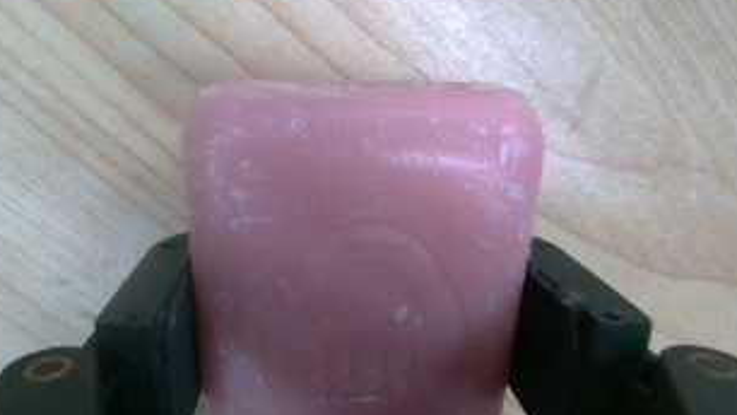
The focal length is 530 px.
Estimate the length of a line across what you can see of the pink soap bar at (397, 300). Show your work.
Real size: about 4.5 cm
Edge pixels: (198, 300), (519, 300)
Apparent size = 519 - 198 = 321 px
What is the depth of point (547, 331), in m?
0.076
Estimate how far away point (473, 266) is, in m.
0.069
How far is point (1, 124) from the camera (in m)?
0.100
